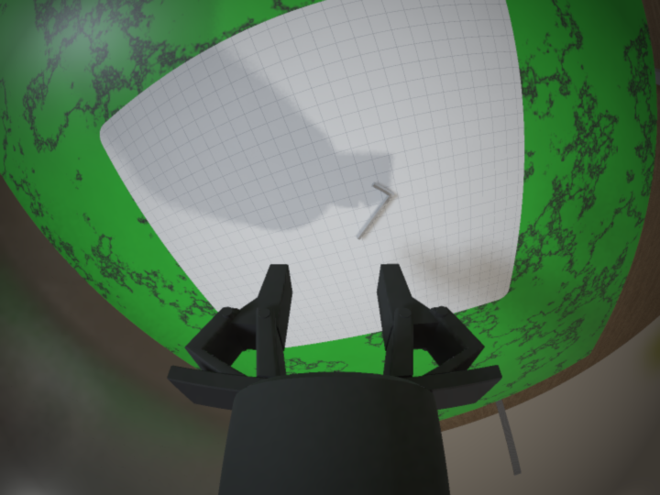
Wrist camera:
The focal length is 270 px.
depth reading for the hex key seen at 379,209: 18 centimetres
camera depth of the surface at 357,211: 18 centimetres
distance the surface at 309,171 to the hex key seen at 379,209: 5 centimetres
measured distance the surface at 129,111 to the surface at 460,148: 22 centimetres
camera range to the surface at 506,105: 13 centimetres
the surface at 309,171 depth from viewpoint: 17 centimetres
